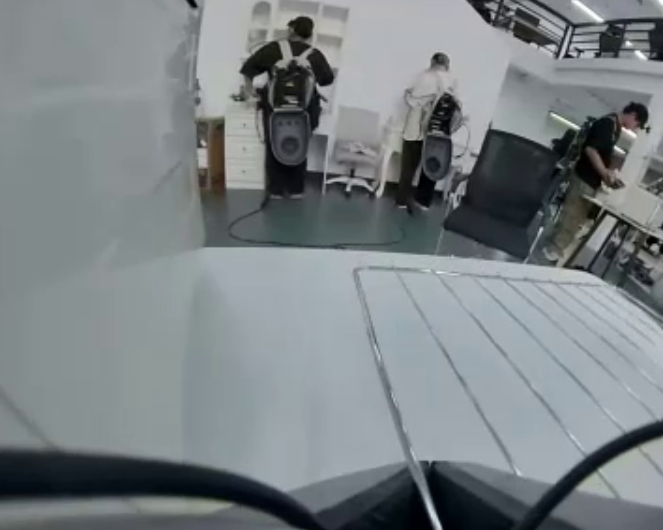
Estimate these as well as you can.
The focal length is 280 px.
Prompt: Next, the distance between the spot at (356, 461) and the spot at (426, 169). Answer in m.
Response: 2.95 metres.

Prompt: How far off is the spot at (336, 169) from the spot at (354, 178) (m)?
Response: 0.24 metres.

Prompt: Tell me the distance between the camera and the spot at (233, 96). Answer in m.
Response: 2.91 metres.

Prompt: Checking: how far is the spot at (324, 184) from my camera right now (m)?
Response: 3.19 metres.

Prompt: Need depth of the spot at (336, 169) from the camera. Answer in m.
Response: 3.34 metres.

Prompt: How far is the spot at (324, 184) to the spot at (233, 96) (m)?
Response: 1.34 metres.

